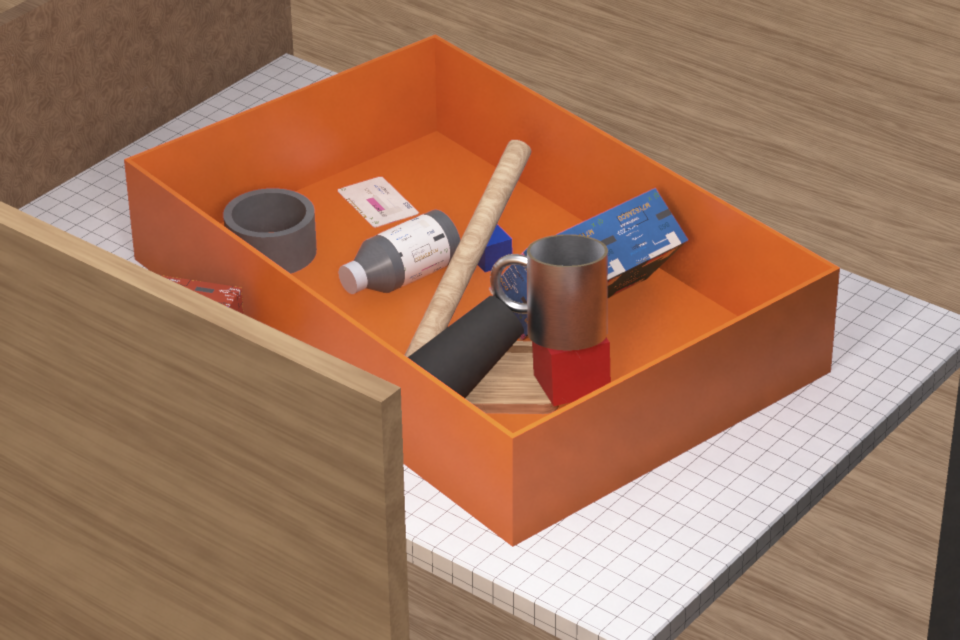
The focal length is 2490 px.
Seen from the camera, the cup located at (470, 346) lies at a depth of 227 cm.
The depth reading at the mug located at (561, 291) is 225 cm.
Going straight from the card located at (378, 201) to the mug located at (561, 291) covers 44 cm.
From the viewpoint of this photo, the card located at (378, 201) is 264 cm away.
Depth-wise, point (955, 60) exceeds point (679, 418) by 254 cm.
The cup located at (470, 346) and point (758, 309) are 26 cm apart.
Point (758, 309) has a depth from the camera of 226 cm.
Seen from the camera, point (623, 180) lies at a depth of 252 cm.
